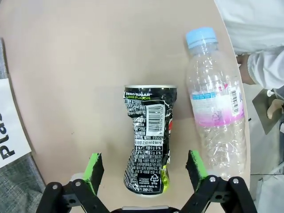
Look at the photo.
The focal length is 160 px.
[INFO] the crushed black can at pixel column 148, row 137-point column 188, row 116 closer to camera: the crushed black can at pixel column 148, row 137
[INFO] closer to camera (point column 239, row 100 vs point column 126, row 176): point column 239, row 100
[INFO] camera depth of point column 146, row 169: 14.4cm
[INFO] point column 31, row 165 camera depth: 18.2cm
